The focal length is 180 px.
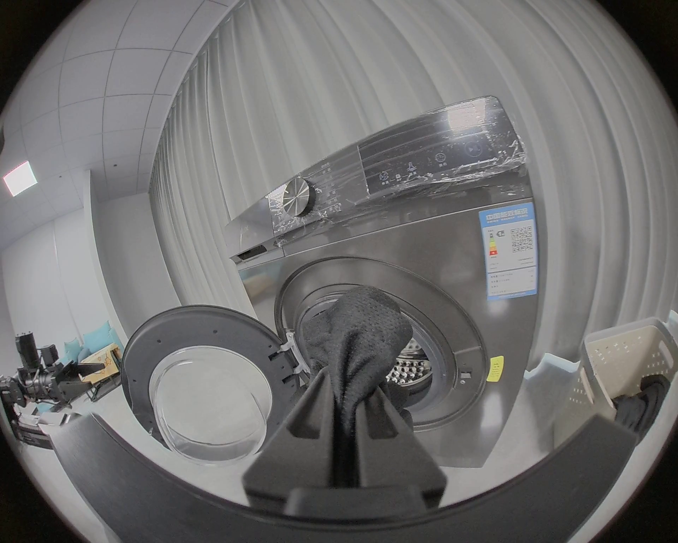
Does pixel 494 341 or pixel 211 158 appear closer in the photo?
pixel 494 341

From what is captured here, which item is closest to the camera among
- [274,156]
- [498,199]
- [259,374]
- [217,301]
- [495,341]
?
[498,199]

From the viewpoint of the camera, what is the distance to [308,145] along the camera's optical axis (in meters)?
0.73

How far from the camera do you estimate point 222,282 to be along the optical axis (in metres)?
1.44

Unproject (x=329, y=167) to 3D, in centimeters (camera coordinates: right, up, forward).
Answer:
(-1.5, 15.3, 24.8)

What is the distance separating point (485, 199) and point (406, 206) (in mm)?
94

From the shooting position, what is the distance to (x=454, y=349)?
24.8 centimetres

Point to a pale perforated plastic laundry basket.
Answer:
(622, 353)

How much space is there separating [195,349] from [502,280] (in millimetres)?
565

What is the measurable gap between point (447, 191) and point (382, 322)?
18.6 cm

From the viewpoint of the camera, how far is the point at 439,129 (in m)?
0.16

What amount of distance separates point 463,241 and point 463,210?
37 mm

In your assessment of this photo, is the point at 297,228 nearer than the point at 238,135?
Yes

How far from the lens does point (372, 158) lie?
8.36 inches

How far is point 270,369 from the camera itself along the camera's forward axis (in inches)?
16.11

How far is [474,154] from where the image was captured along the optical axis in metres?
0.15

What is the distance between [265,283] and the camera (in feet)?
1.36

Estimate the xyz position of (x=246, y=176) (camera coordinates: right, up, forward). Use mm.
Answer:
(-524, 530, 891)
